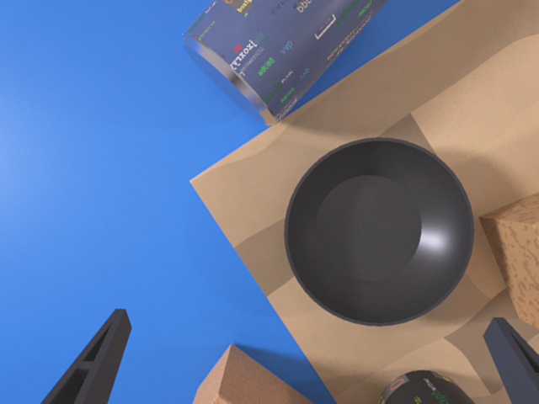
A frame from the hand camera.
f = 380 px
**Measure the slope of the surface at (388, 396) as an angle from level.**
90°.

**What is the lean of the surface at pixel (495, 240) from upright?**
0°.

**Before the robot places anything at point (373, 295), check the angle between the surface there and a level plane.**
44°.

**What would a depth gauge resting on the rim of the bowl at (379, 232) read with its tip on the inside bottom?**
1.0 inches.

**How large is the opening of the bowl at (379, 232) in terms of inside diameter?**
4.4 inches.

